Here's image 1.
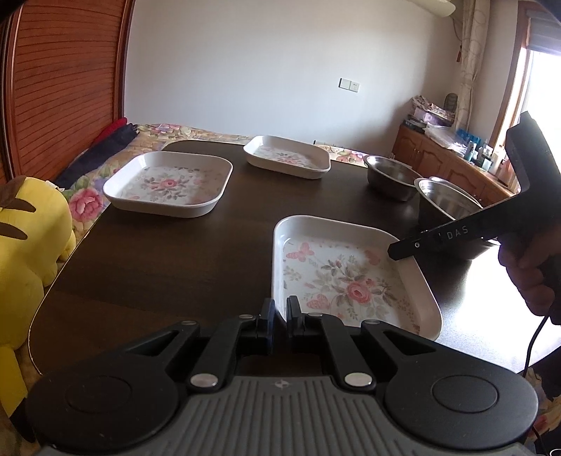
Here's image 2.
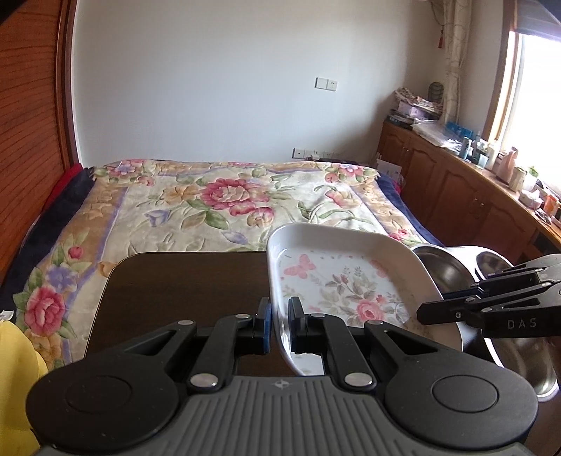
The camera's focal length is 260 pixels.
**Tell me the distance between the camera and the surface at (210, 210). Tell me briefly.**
Roughly 0.86 meters.

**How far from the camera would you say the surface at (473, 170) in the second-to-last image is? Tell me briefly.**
About 1.26 meters from the camera.

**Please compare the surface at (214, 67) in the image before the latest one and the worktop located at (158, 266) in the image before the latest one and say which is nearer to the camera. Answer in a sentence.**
The worktop located at (158, 266) in the image before the latest one is closer to the camera.

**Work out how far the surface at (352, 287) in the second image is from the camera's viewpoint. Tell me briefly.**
Estimated at 0.20 meters.

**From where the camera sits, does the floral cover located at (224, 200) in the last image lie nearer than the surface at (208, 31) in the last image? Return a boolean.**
true

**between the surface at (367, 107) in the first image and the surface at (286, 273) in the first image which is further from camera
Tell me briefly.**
The surface at (367, 107) in the first image, by depth.

